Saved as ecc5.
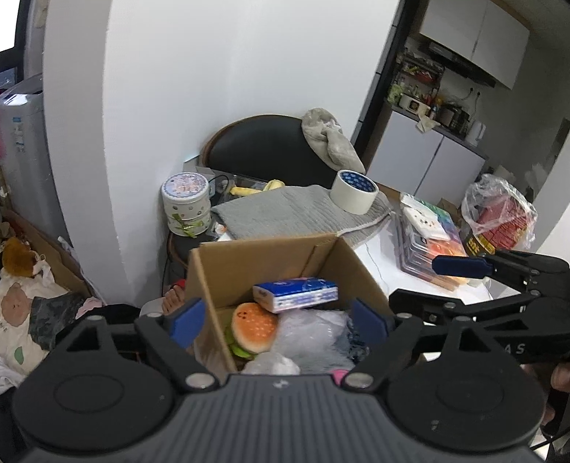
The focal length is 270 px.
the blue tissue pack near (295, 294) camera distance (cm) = 24.5
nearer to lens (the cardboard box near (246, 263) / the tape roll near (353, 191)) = cardboard box
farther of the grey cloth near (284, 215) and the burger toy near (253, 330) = grey cloth
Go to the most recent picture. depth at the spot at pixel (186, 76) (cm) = 58.0
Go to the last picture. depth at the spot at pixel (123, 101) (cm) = 41.0
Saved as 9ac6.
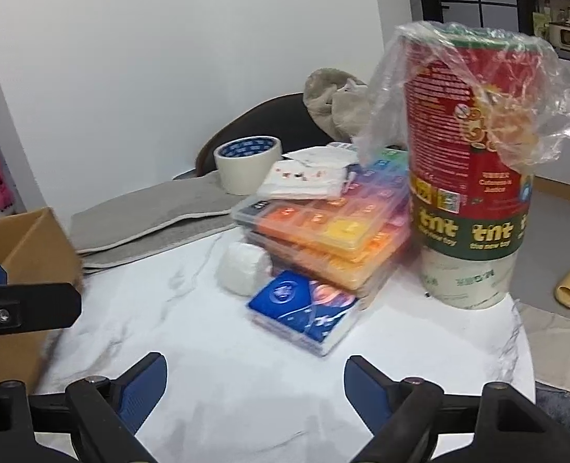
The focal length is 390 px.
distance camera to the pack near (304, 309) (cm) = 27.9
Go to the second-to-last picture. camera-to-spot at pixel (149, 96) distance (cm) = 48.1
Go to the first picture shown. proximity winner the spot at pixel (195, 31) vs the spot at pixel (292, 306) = spot at pixel (292, 306)
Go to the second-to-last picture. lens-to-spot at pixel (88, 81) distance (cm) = 33.5
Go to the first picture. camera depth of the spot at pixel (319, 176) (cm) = 87.7
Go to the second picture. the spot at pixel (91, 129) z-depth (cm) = 75.6
